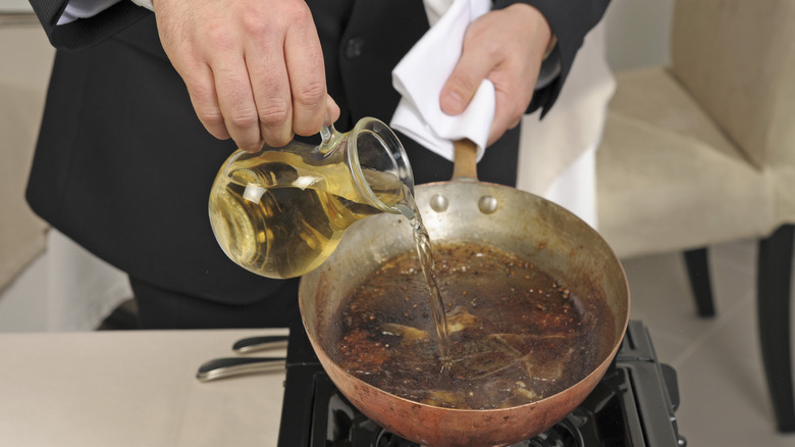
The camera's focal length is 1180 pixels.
[request] Of the dark chair leg at column 700, row 281 and the dark sauce in pan, which one is farther from the camera?
[reply] The dark chair leg.
[request] Out of the dark sauce in pan and the glass pitcher, which has the greater longest dimension?
[reply] The dark sauce in pan.
[request] Length of the straight line joining the glass pitcher at column 307, row 197 and the dark sauce in pan at column 483, row 332?
[reply] Approx. 17.2 cm.
